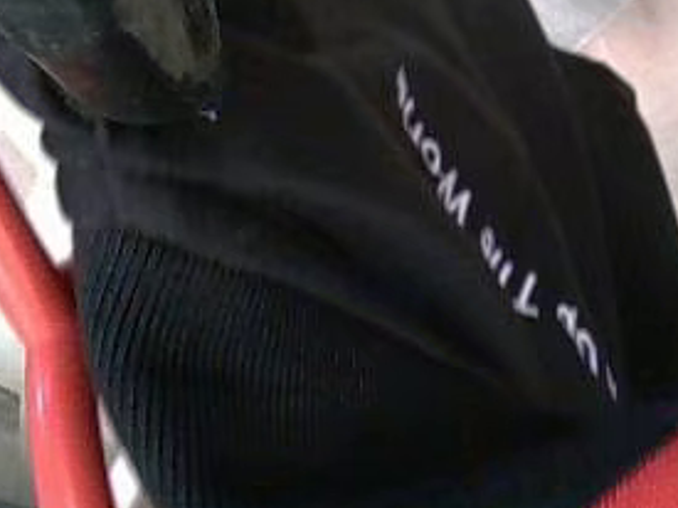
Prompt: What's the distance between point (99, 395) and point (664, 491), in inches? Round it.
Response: roughly 2in

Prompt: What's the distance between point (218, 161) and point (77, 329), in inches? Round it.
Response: roughly 1in

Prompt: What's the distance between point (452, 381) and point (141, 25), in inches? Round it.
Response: roughly 2in

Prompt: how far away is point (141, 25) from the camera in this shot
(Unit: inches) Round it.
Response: roughly 3in

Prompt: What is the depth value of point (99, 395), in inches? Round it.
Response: roughly 4in

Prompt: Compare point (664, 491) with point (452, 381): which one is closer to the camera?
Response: point (664, 491)

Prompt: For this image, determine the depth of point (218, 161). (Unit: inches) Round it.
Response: roughly 4in

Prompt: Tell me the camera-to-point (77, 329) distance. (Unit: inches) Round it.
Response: roughly 4in

